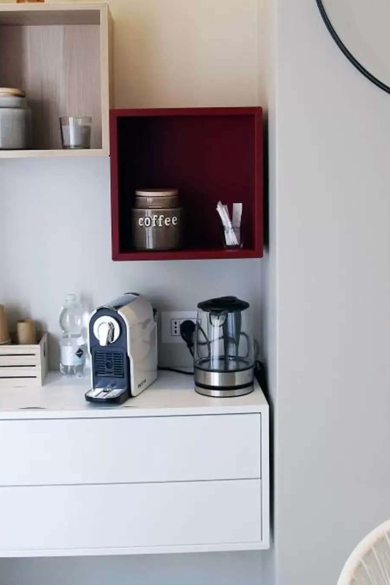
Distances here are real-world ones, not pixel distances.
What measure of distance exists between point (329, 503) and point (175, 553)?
16.2 inches

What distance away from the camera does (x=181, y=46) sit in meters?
2.15

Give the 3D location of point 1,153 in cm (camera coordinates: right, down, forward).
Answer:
(-45, -32, 193)

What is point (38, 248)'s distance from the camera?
7.29 feet

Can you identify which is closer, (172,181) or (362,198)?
(362,198)

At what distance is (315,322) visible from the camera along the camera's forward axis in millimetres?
1855

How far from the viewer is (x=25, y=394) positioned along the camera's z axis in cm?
207

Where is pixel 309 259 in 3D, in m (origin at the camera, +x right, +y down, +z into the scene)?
(0.25, -0.07, 1.83)

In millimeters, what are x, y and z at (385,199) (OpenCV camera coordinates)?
(417, -204, 1820)

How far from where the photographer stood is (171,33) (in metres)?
2.14

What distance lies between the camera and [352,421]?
6.23ft

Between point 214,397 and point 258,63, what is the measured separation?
85cm

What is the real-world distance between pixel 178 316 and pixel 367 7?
93cm

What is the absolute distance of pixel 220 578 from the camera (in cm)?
235

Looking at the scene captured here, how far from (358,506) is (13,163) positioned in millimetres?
1202

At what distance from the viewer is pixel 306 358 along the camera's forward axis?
187cm

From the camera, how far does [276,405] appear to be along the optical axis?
1.89 m

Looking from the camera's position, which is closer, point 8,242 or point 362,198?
point 362,198

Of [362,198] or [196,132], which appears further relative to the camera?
[196,132]

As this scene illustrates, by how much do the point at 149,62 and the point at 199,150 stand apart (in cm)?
26

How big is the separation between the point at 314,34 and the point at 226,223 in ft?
1.60
